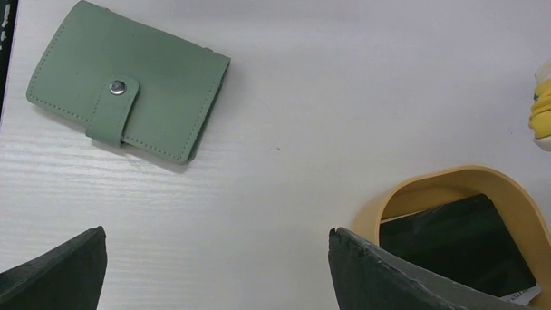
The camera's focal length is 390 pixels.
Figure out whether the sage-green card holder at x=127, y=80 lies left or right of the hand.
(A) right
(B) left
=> B
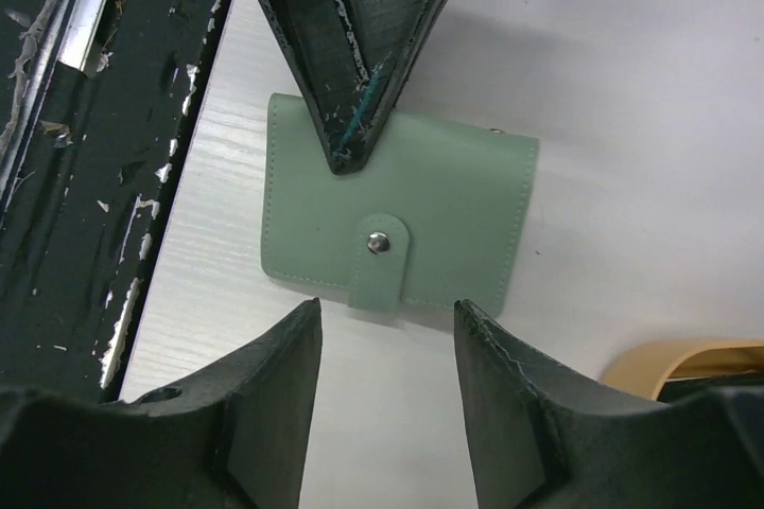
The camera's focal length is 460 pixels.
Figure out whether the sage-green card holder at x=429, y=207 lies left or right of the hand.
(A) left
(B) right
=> B
